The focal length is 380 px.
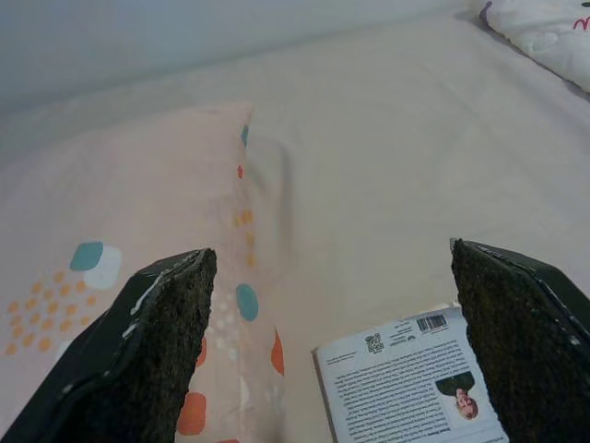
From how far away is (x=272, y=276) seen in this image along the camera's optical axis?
0.430 meters

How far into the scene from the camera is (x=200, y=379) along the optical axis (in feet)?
0.785

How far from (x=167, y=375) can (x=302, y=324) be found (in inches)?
12.73

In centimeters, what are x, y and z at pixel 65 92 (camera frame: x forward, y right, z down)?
(84.1, -53.2, -29.6)

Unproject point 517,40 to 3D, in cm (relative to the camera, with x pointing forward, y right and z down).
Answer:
(69.1, 40.2, -34.0)

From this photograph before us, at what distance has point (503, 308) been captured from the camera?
79mm

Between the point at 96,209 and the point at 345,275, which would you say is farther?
the point at 345,275

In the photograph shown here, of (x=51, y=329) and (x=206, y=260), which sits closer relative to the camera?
(x=206, y=260)

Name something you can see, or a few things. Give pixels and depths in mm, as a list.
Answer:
- book (406, 378): 339 mm

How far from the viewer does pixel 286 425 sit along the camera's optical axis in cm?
32.8

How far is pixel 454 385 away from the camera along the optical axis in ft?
1.076

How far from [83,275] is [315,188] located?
32.0cm

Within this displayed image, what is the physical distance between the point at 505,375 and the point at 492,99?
0.638 meters

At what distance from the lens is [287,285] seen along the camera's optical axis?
42.0cm

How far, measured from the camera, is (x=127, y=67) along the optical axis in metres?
0.834

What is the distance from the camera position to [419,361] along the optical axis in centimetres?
34.6

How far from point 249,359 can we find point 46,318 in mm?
136

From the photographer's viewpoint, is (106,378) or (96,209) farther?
(96,209)
